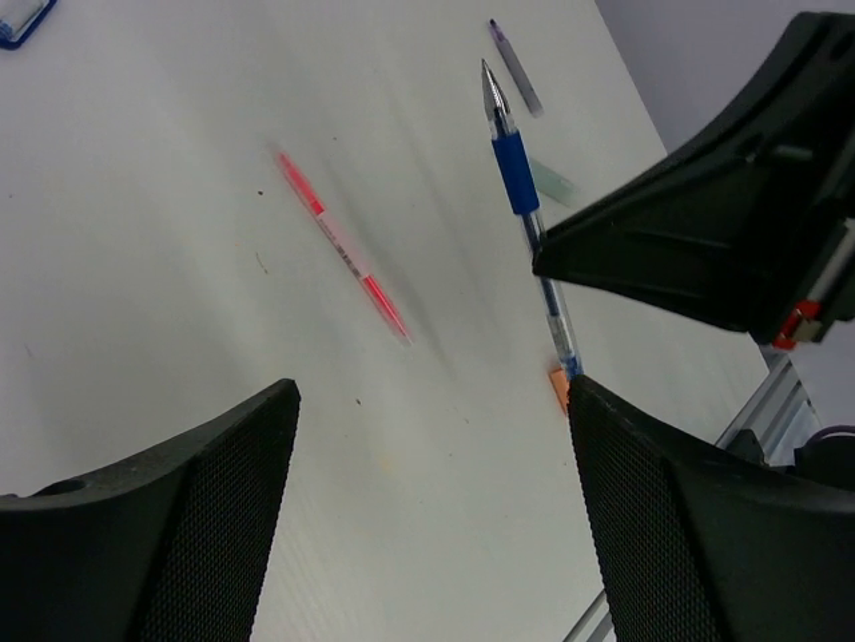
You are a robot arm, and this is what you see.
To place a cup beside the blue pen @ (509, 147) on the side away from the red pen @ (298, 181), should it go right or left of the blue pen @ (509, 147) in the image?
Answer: right
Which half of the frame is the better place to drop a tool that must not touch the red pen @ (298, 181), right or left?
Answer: right
